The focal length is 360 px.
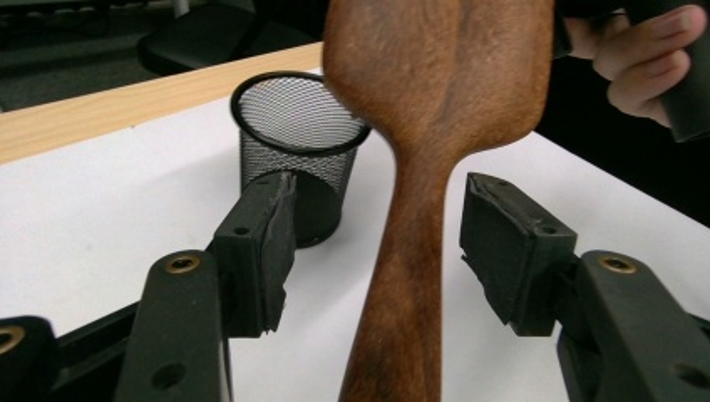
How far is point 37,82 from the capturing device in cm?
130.0

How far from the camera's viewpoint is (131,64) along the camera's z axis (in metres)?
1.499

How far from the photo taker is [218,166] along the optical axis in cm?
31.9

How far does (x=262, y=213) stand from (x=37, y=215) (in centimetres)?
26.1

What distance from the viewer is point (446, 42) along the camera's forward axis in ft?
0.398

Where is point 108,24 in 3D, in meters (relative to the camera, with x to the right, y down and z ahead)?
(-1.149, -0.824, 1.675)

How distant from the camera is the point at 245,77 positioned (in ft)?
1.522

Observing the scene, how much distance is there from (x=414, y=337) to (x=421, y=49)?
9.1 centimetres

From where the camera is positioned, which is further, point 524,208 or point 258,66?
point 258,66

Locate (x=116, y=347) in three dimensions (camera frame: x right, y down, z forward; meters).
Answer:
(-0.041, 0.025, 0.062)

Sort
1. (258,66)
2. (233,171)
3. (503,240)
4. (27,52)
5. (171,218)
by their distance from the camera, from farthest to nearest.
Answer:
(27,52)
(258,66)
(233,171)
(171,218)
(503,240)

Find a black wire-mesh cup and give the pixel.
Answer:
[297,146]

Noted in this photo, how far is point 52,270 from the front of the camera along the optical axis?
22.7 cm

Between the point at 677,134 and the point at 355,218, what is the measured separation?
0.212 meters

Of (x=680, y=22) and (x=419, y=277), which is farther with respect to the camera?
(x=680, y=22)

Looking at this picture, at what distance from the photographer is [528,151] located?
443 mm

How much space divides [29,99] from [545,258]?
1.678m

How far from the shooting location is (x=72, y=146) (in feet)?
0.987
